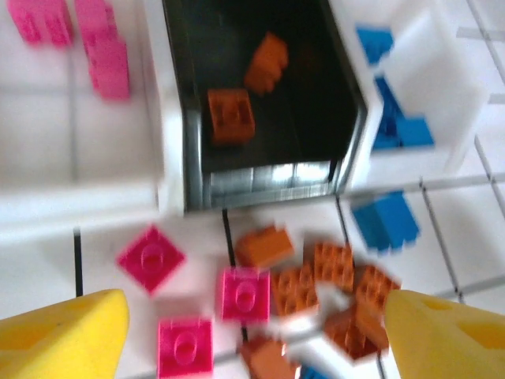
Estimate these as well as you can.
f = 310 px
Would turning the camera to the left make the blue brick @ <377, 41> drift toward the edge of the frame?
Yes.

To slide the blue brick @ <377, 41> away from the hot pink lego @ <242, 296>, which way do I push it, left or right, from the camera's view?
Right.

